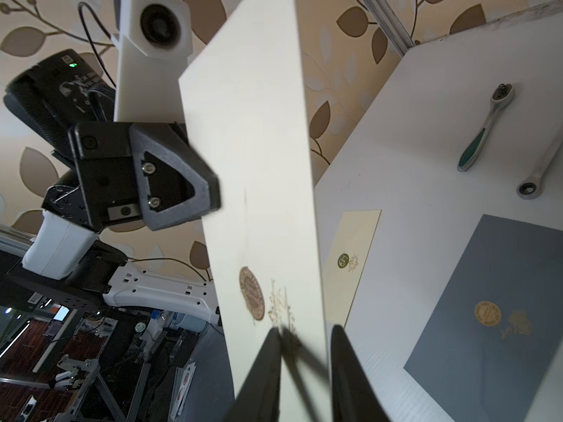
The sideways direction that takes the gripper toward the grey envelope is right.
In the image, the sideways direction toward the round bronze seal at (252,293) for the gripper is left.
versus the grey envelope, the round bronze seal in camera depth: closer
